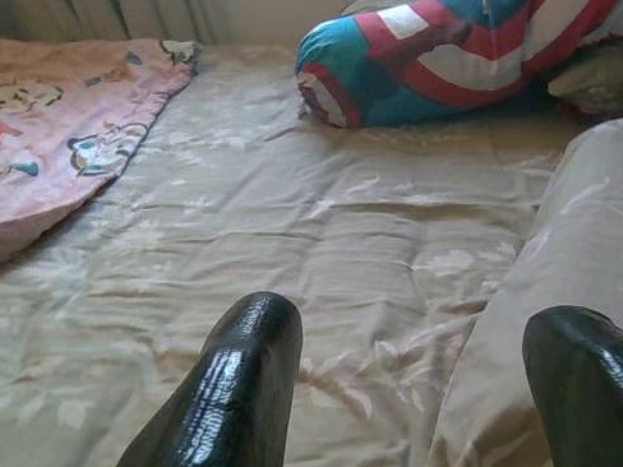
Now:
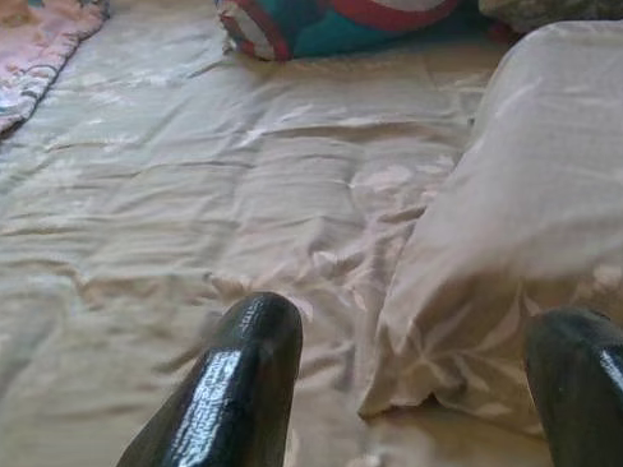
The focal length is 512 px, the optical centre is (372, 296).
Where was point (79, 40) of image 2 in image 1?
[169, 97]
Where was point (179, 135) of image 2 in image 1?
[253, 202]
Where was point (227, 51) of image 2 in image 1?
[302, 115]
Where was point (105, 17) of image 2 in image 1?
[193, 74]
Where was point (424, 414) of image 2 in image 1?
out of view
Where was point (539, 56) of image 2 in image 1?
[607, 153]
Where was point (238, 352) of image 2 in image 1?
on the gripper
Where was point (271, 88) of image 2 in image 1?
[341, 158]
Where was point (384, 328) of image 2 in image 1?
[442, 440]
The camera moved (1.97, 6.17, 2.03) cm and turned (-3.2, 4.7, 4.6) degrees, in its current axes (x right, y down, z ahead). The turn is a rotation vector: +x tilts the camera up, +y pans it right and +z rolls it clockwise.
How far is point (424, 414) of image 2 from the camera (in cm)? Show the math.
Same point in image 1: out of view, so can't triangulate
Estimated depth: about 36.8 cm
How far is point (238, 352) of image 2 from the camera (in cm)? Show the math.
Same point in image 1: it moves with the camera, so can't triangulate
Estimated depth: about 7.4 cm
